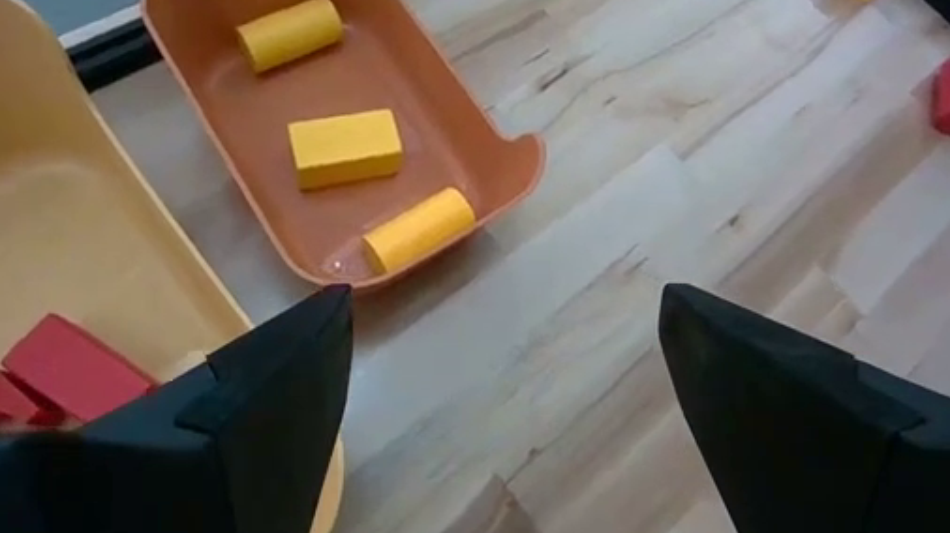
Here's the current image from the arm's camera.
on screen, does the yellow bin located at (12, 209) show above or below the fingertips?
In the photo, the yellow bin located at (12, 209) is above the fingertips.
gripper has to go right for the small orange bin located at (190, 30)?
No.
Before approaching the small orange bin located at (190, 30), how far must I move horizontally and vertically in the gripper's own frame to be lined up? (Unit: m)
It's 0.16m to the left and 0.04m up in the gripper's frame.
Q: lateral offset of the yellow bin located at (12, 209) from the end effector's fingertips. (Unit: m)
Close to 0.25m to the left.
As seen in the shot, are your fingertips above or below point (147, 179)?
The fingertips appear below point (147, 179) in the shot.
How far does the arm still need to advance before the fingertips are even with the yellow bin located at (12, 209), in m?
The yellow bin located at (12, 209): 0.21m.
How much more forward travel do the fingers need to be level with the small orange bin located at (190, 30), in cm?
About 26cm, forward only.
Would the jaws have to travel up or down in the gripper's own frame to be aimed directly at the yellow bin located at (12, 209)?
To aim directly at the yellow bin located at (12, 209), the end effector must shift, in its own frame, down.
